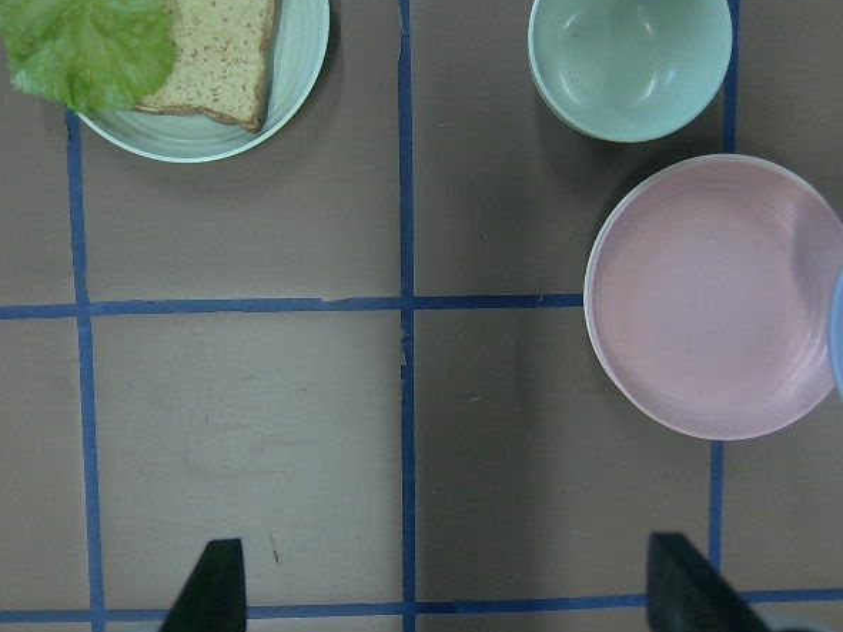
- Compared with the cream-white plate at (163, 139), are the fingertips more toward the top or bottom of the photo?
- Bottom.
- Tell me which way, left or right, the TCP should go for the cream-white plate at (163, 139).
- Left.
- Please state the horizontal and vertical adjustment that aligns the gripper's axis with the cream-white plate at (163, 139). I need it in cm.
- Left 17.9 cm; up 14.6 cm.
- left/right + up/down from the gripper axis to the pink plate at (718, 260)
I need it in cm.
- Right 23.2 cm; up 5.9 cm.
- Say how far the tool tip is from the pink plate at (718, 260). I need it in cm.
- Around 42.4 cm.
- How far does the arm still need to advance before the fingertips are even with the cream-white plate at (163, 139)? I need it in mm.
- Around 334 mm.
